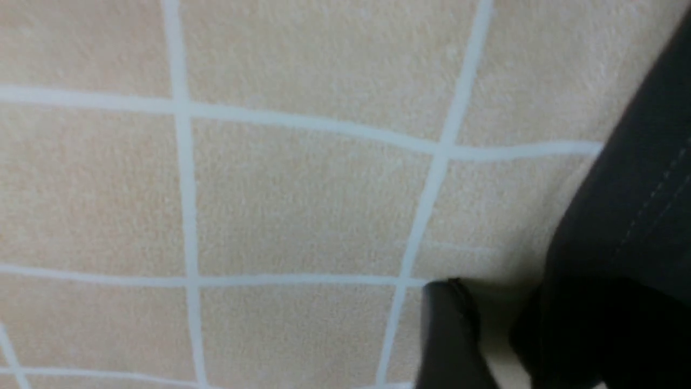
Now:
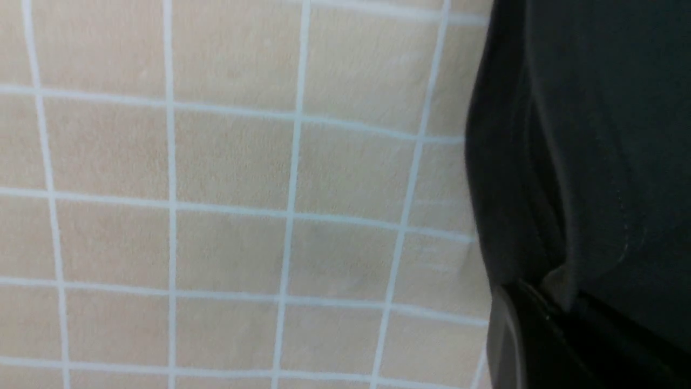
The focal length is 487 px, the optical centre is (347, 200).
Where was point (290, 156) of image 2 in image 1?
[171, 182]
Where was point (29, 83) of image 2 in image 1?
out of view
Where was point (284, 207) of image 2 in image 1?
[173, 264]
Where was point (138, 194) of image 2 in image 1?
out of view
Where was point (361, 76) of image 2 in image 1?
[309, 20]
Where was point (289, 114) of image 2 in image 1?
[152, 100]
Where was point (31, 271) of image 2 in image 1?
out of view
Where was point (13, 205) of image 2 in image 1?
out of view
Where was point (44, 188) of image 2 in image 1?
out of view
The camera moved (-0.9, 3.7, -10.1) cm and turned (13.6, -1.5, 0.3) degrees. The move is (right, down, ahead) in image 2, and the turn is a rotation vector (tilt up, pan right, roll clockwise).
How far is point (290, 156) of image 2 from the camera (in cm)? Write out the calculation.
Match in image 1: (171, 182)
Lens distortion: small
With the camera's turn undone = (171, 182) rotated by (-13.6, 1.5, -0.3) degrees = (182, 299)
Shift in y = 299 - 156 = 143 px
Pixels from centre = 299 - 200 = 99 px
Depth = (focal length * move down - pixels from centre * move ahead) / shift = (487 * 3.7 - 99 * (-10.1)) / 143 = (1801.9 - (-999.9)) / 143 = 2801.8 / 143 = 19.6 cm
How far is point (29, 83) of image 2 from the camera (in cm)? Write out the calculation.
Match in image 1: out of view, so can't triangulate
Depth: about 18.1 cm
